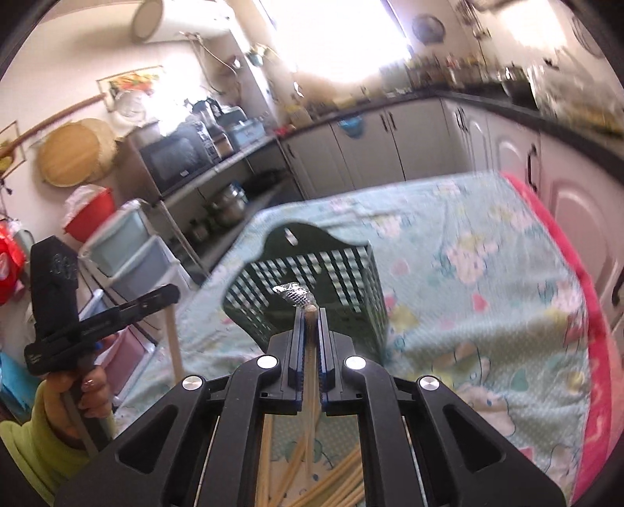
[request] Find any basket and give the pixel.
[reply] 339,273
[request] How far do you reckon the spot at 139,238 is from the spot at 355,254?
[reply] 37.2 inches
